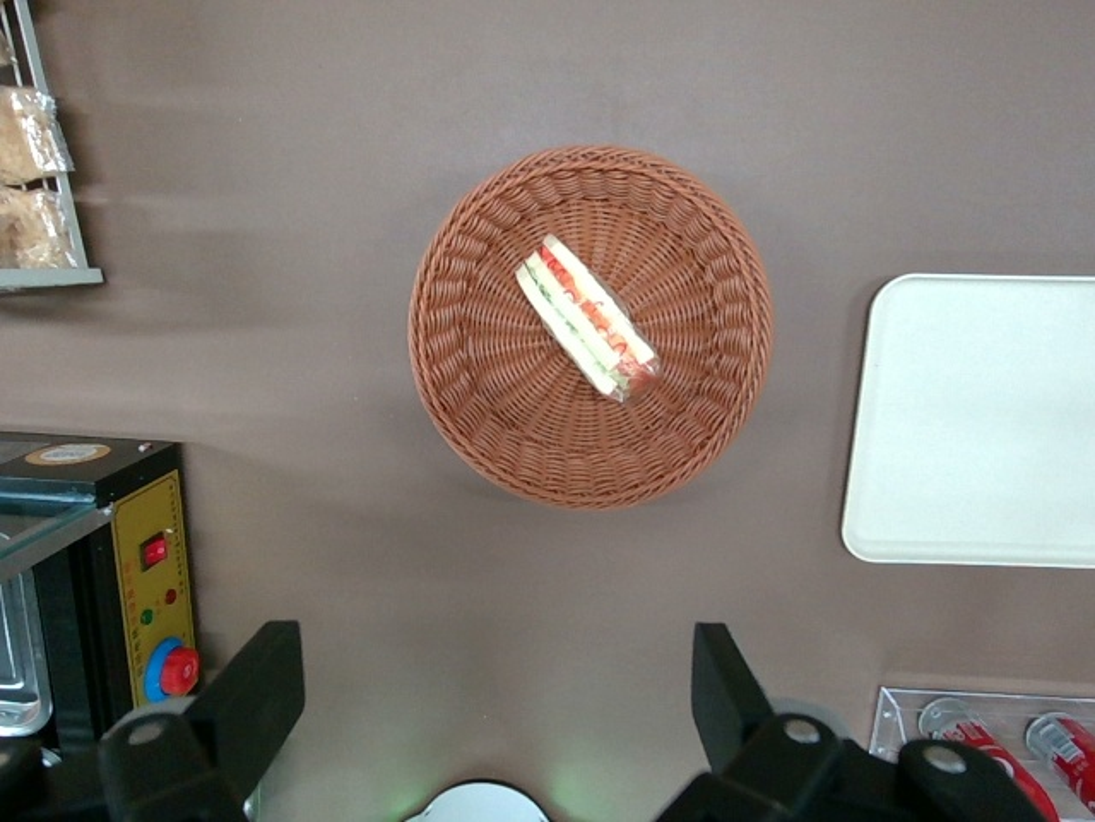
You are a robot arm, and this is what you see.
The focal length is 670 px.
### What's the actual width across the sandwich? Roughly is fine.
5 cm

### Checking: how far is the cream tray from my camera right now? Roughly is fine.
59 cm

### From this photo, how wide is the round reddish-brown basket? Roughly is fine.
29 cm

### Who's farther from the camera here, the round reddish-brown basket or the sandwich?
the round reddish-brown basket

